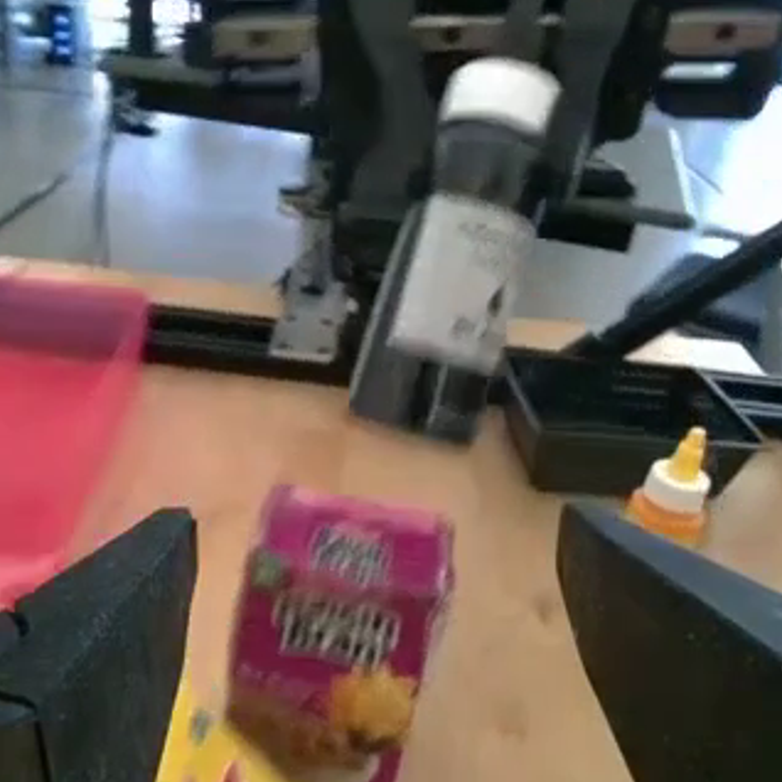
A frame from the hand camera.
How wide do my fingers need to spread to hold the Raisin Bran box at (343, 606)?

Around 72 mm, I'd say.

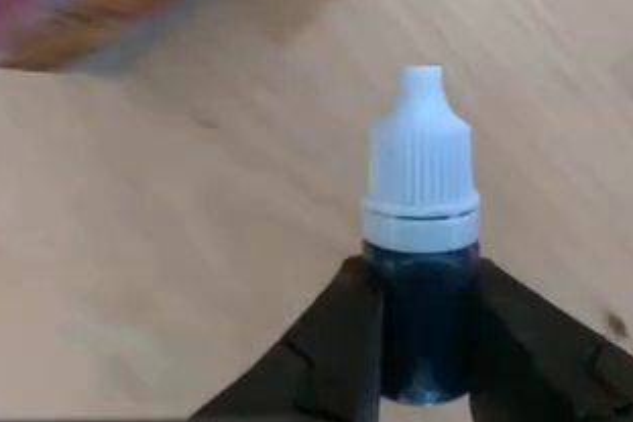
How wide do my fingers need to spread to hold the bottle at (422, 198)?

Around 16 mm, I'd say.

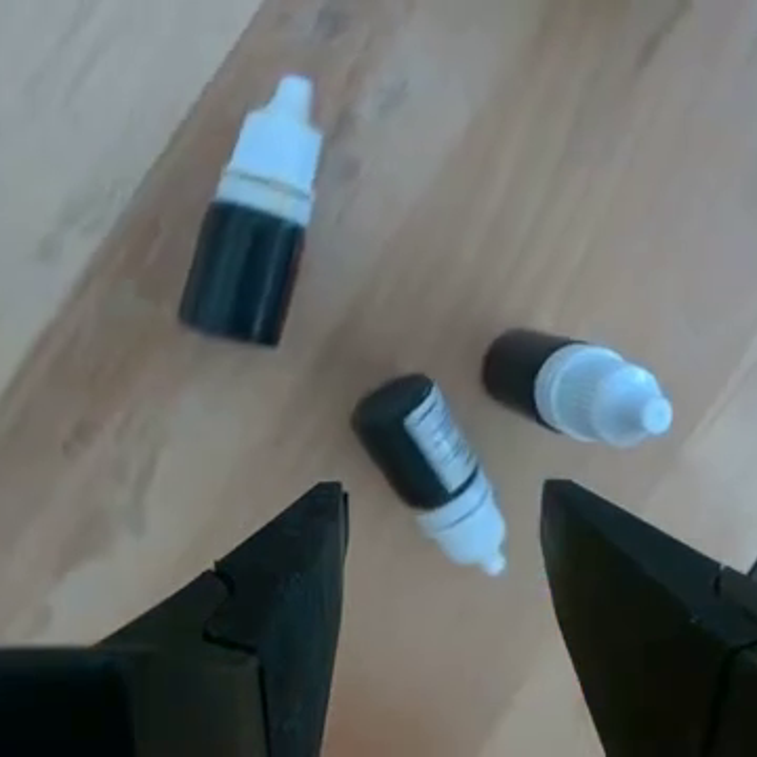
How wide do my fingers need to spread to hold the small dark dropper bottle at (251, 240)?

Around 16 mm, I'd say.

